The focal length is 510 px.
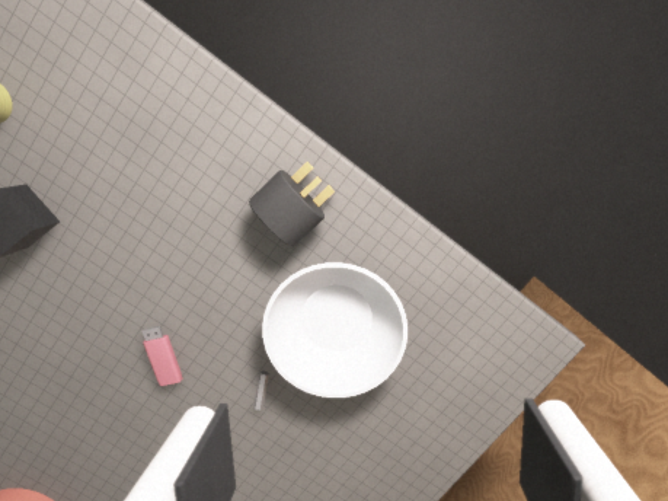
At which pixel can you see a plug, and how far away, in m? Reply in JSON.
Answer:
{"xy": [162, 356], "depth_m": 0.405}

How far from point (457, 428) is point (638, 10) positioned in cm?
94.3

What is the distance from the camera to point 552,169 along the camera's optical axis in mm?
1036

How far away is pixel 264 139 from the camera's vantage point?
1.222 feet

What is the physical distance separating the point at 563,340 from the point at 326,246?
0.671 ft

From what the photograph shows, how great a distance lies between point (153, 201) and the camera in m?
0.387

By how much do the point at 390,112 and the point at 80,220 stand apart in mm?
748

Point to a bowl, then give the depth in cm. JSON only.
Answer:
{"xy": [335, 329], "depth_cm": 39.8}

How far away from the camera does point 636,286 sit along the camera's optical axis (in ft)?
3.544

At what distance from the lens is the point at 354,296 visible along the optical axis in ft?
1.282

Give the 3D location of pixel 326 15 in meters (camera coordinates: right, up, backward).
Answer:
(-0.011, 0.441, -0.997)

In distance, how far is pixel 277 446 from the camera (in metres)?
0.428

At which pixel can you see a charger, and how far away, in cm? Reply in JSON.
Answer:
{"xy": [290, 206], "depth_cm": 34.5}

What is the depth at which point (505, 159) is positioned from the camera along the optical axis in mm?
1036

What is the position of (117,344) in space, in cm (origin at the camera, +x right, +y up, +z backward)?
(-17.2, -7.6, -41.4)

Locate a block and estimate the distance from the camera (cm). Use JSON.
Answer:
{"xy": [9, 220], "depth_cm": 36.0}

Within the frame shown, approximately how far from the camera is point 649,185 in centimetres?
103.2
